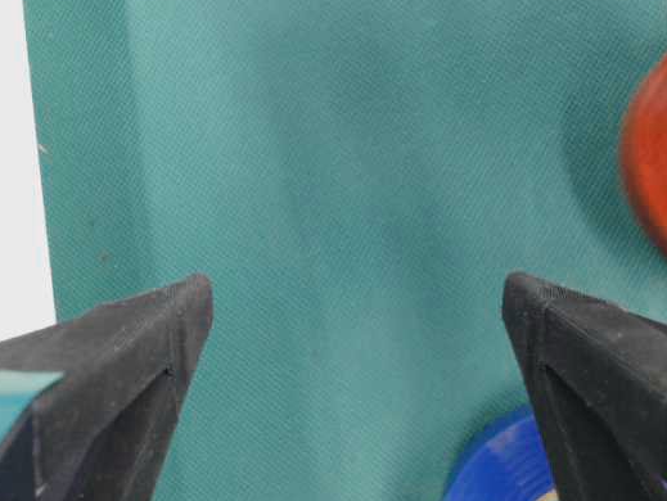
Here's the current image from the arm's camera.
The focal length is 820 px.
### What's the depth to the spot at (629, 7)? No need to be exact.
9 inches

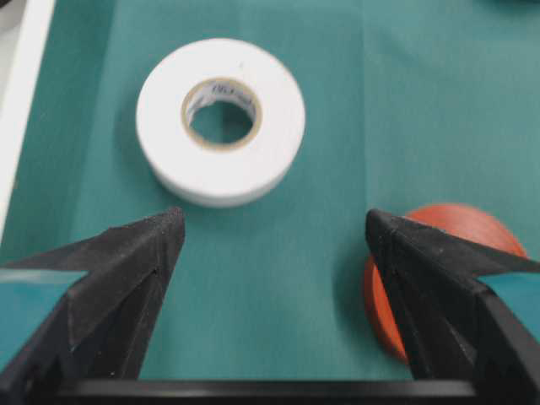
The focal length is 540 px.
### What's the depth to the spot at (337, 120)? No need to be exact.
10 inches

